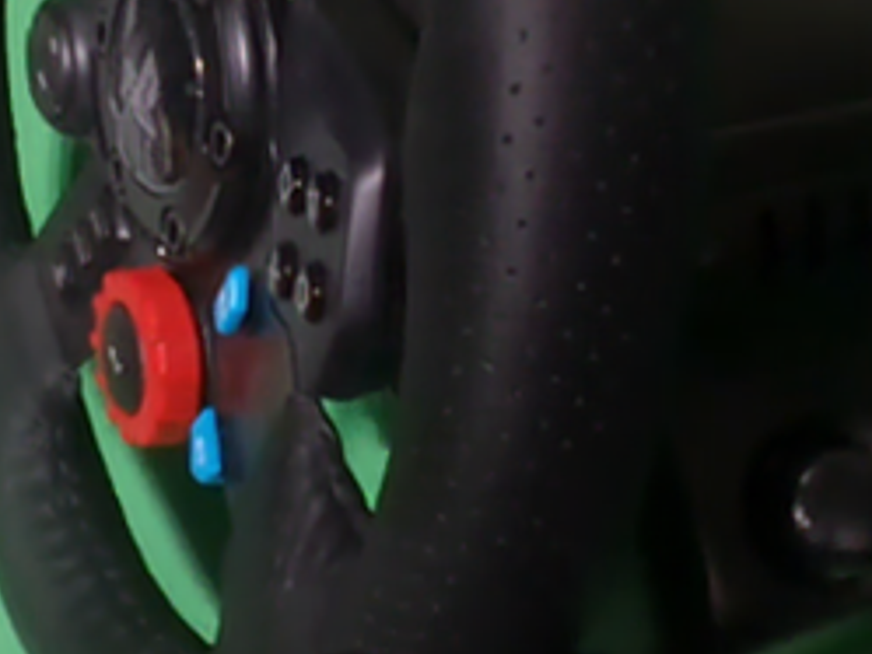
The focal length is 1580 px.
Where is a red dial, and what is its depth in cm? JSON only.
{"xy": [148, 320], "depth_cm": 29.2}
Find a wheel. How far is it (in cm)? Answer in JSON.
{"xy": [488, 260], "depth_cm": 19.0}
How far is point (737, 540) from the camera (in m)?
0.270
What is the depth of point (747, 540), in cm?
27.1
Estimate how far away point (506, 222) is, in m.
0.188
